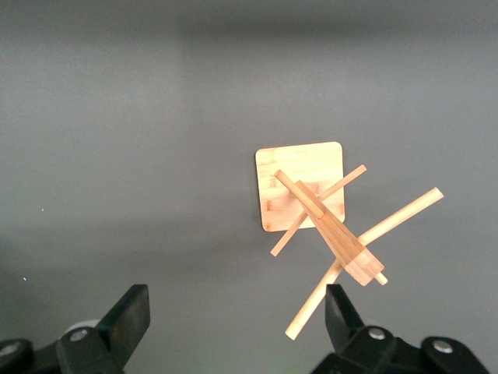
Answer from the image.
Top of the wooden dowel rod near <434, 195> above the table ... 0.34 m.
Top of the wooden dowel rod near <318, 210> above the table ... 0.25 m.
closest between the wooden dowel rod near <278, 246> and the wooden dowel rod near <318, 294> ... The wooden dowel rod near <318, 294>.
